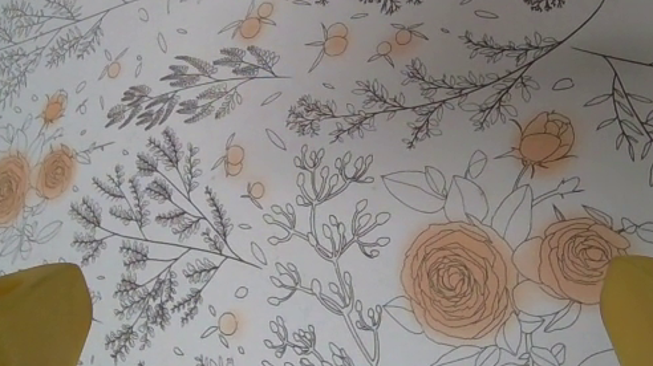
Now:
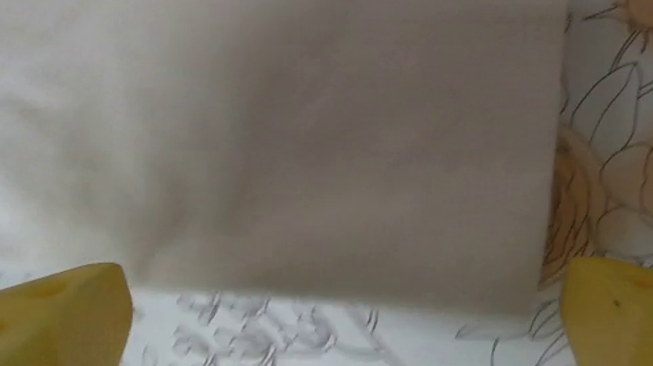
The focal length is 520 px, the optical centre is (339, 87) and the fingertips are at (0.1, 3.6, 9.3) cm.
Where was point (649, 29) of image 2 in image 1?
[535, 163]
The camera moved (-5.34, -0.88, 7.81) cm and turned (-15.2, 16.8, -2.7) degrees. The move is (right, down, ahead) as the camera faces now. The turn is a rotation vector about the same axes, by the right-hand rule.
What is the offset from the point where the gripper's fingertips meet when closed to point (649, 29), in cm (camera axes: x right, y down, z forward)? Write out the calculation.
In image 1: (535, 163)
Lens distortion: small
Without the rotation = (535, 163) rotated by (15.2, -16.8, 2.7) degrees = (372, 28)
Parallax in x = 372 - 649 = -277 px
Pixels from centre = 372 - 339 = 33 px
Depth = (focal length * move right - pixels from centre * move ahead) / parallax = (520 * (-5.34) - 33 * 7.81) / (-277) = (-2776.8 - 257.73) / (-277) = -3034.53 / (-277) = 11.0 cm
Right of the camera = (x - centre x) * depth / focal length = (649 - 339) * 11.0 / 520 = 6.6 cm
Down from the camera = (y - centre y) * depth / focal length = (29 - 87) * 11.0 / 520 = -1.2 cm
Offset = (right, down, depth) - fingertips = (6.6, -1.2, 11.0) - (0.1, 3.6, 9.3) = (6.5, -4.8, 1.7) cm
Would the fingertips close on that exact spot? no
